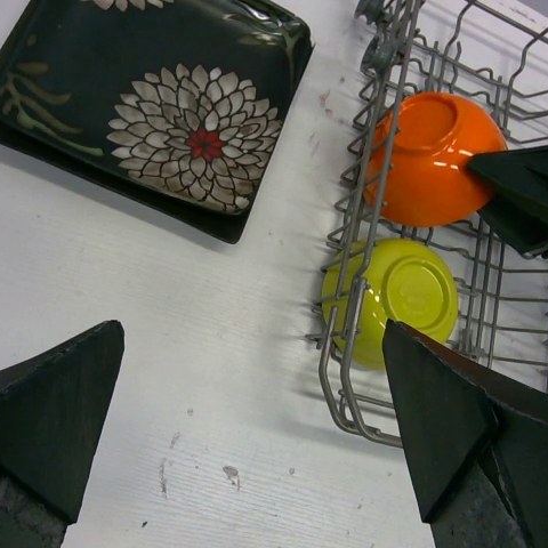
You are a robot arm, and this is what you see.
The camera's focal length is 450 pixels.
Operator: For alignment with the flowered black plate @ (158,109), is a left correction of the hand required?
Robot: Yes
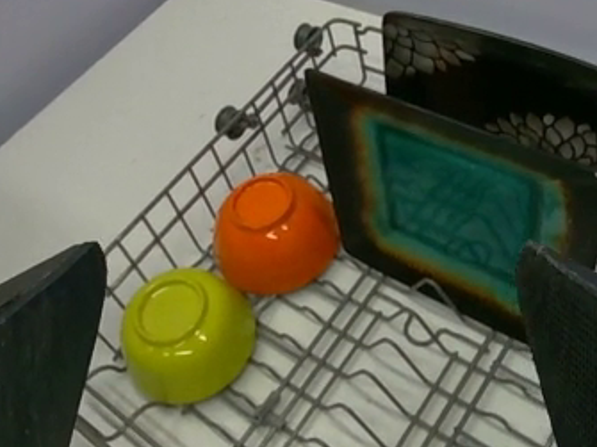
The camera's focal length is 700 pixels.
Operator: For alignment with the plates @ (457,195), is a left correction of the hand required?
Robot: No
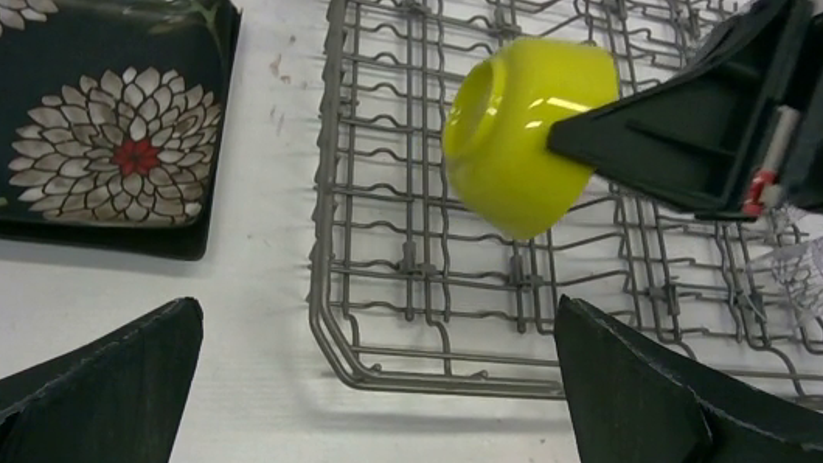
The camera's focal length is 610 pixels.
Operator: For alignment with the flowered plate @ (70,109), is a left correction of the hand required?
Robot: Yes
